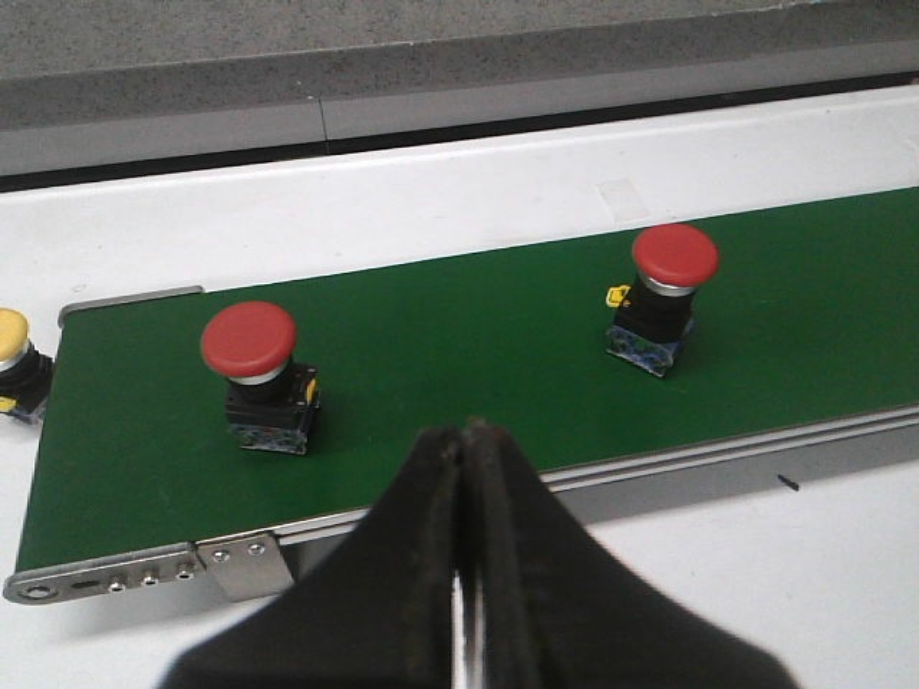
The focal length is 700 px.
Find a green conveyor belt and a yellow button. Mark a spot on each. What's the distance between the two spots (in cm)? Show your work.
Green conveyor belt: at (806, 333), depth ≈ 38.3 cm
Yellow button: at (15, 326), depth ≈ 38.1 cm
Offset in the image plane ≈ 42.6 cm
Depth offset = 38.3 − 38.1 = 0.2 cm
Straight-line distance = √(offset in the image plane² + depth offset²) = √(42.6² + 0.2²) = 42.6 cm
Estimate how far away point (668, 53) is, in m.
0.57
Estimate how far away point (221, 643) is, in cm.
6.0
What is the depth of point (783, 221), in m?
0.44
